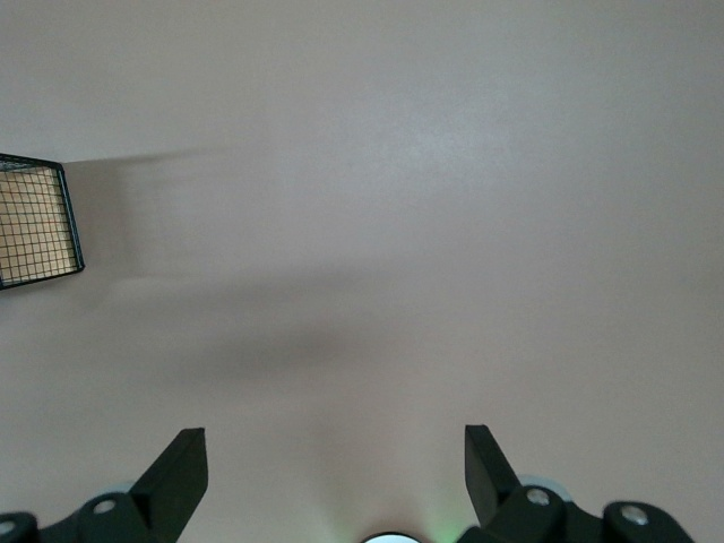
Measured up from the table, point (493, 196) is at 0 mm.
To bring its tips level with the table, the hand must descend 479 mm.
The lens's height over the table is 630 mm.
